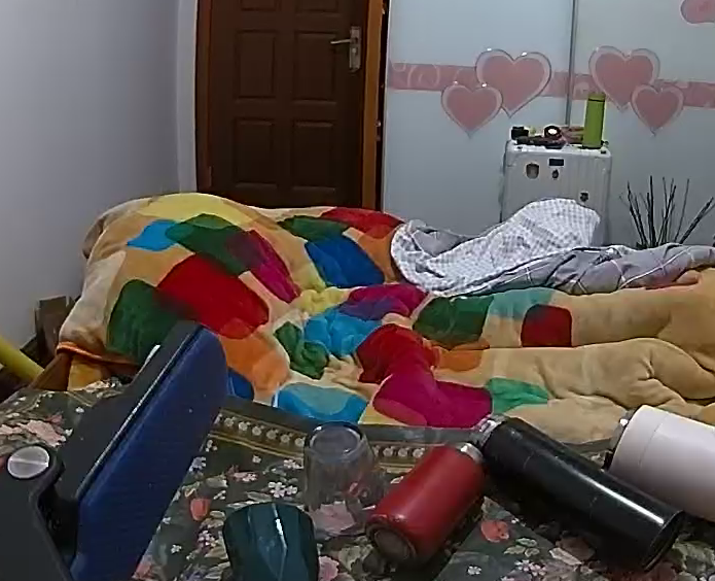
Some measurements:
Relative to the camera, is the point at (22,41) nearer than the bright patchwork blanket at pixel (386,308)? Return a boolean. false
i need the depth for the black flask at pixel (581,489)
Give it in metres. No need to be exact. 0.49 meters
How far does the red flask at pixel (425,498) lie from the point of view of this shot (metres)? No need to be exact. 0.50 meters
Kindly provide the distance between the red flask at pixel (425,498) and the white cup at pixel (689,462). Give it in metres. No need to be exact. 0.22 meters
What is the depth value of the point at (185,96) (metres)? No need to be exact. 3.00 meters
